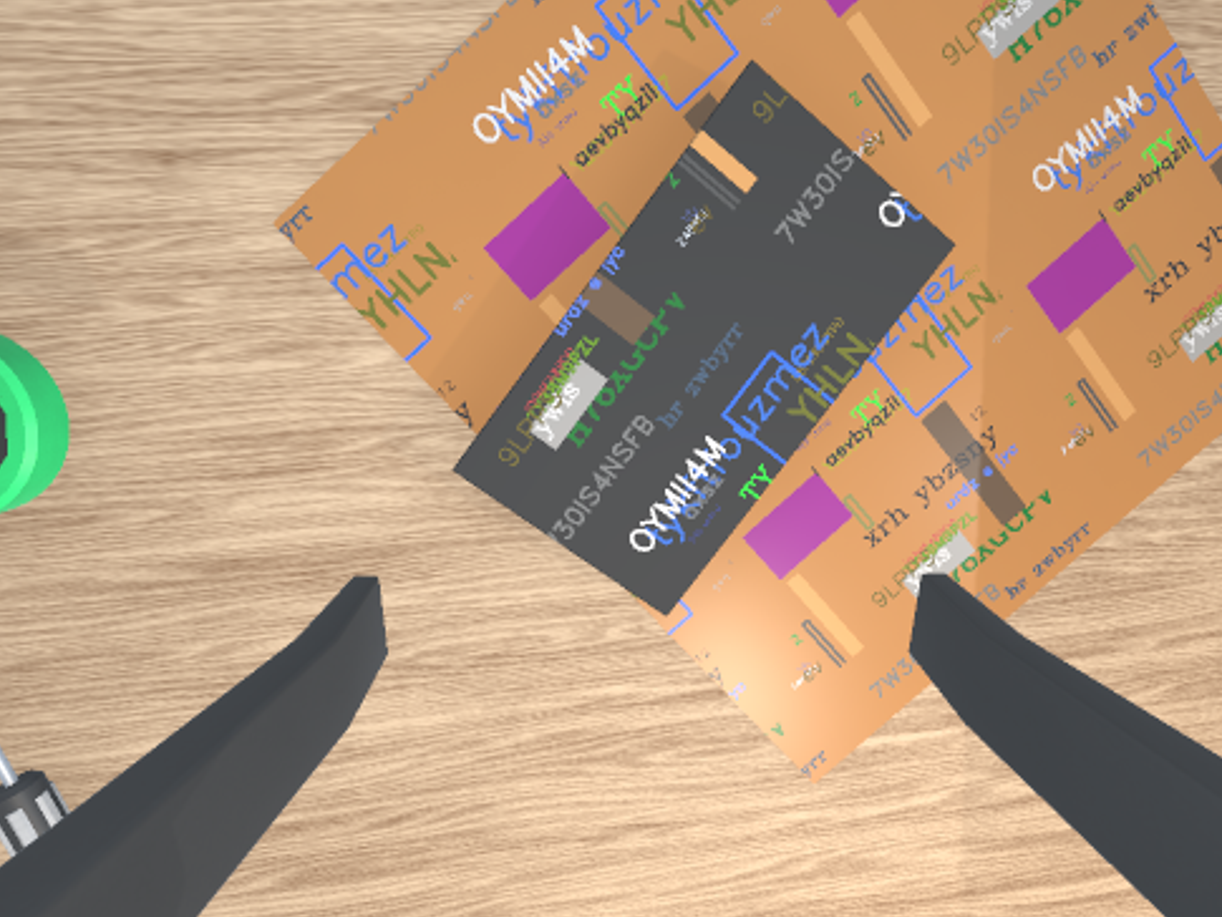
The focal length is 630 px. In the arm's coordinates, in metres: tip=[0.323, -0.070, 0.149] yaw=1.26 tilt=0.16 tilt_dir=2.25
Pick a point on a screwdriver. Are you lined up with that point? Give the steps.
Screwdriver: at (18, 794)
Going straight down, the gripper lands at: (589, 460)
Error right in the picture ≈ -0.275 m
Error up in the picture ≈ -0.161 m
Picture right, in the arm's axes = (cos(yaw), sin(yaw)) = (cos(1.26), sin(1.26)) = (0.306, 0.952)
Picture up, in the arm's axes = (-sin(yaw), cos(yaw)) = (-0.952, 0.306)
Move = error right × picture right + error up × picture up = -0.275 × (0.306, 0.952) + (-0.161) × (-0.952, 0.306) = (0.069, -0.311) m
New position = tip + move = (0.323, -0.070) + (0.069, -0.311) = (0.392, -0.381) m
Distance to move = √(0.069² + (-0.311)²) = 0.319 m
Lined up (within 0.02 m)? 0.319 ≥ 0.02, so no
